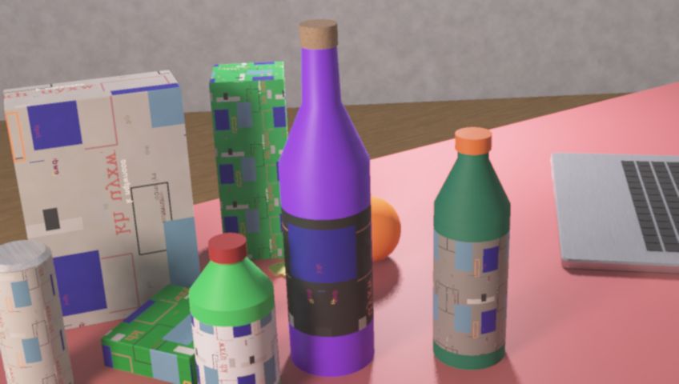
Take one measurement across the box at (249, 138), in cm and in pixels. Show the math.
Real size ~ 21.2 cm
Edge pixels: (245, 63), (257, 259)
Apparent size = sqrt((257 - 245)**2 + (259 - 63)**2) = 196 px
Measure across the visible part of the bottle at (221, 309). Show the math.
Real size ~ 6.6 cm
Edge pixels: (191, 312), (274, 306)
Apparent size = sqrt((274 - 191)**2 + (312 - 306)**2) = 83 px
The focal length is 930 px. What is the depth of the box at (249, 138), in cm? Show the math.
Depth = focal length * real size / apparent size = 930 * 21.2 / 196 = 100.6 cm
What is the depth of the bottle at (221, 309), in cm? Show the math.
Depth = focal length * real size / apparent size = 930 * 6.6 / 83 = 74.0 cm
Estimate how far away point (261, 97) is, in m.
0.95
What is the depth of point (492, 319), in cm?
79.7
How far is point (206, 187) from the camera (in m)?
3.31
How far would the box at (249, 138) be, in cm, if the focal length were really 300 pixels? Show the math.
Depth = focal length * real size / apparent size = 300 * 21.2 / 196 = 32.4 cm
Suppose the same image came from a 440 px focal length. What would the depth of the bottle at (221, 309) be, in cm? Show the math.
Depth = focal length * real size / apparent size = 440 * 6.6 / 83 = 35.0 cm
